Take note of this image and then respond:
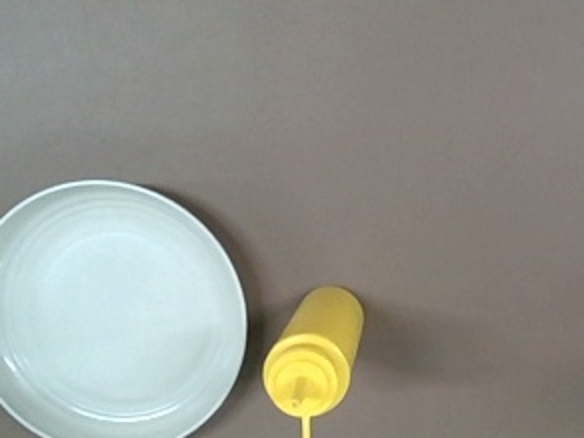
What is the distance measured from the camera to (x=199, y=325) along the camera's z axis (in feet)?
1.896

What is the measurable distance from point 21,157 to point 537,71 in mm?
371

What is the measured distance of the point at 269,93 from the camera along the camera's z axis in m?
0.552

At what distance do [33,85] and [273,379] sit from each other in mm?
293

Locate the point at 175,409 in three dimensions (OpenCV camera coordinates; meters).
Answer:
(-0.083, 0.138, 0.582)

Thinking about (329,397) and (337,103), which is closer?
(329,397)

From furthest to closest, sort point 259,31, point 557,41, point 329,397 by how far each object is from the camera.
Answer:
1. point 259,31
2. point 557,41
3. point 329,397

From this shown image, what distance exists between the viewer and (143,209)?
1.862ft

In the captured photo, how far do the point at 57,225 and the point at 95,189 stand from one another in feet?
0.143

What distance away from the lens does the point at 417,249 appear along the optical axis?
0.548m

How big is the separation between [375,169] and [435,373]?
0.155 meters

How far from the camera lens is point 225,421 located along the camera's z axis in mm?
590

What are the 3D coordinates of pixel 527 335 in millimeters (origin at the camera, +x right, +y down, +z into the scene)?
(170, 84, 542)

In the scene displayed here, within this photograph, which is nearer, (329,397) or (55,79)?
(329,397)

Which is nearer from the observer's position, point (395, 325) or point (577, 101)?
point (577, 101)

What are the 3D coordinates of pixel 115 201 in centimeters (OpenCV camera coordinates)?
(-12.1, -1.2, 56.8)

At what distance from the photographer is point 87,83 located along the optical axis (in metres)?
0.573

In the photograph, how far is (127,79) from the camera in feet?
1.862

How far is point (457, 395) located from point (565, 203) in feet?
0.528

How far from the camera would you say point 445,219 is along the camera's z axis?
0.541 metres

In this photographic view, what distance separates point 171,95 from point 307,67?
0.098 meters

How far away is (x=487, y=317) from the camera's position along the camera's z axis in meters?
0.545

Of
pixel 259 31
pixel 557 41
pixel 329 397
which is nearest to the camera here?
pixel 329 397
